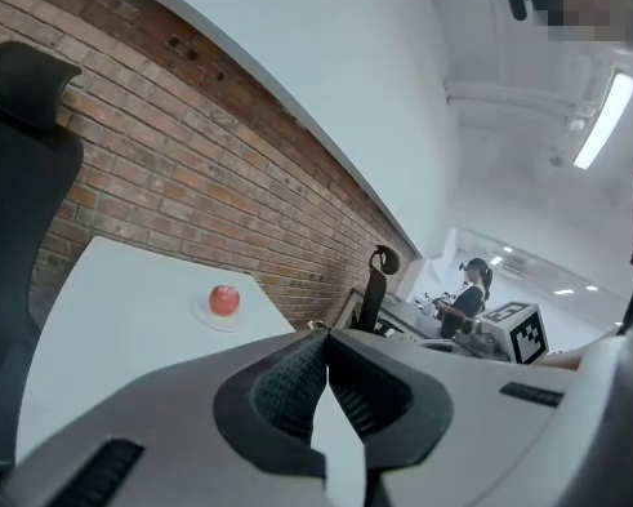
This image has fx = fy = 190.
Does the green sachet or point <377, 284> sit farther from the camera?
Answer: no green sachet in this image
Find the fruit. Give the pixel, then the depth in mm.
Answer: <223, 299>, 478 millimeters
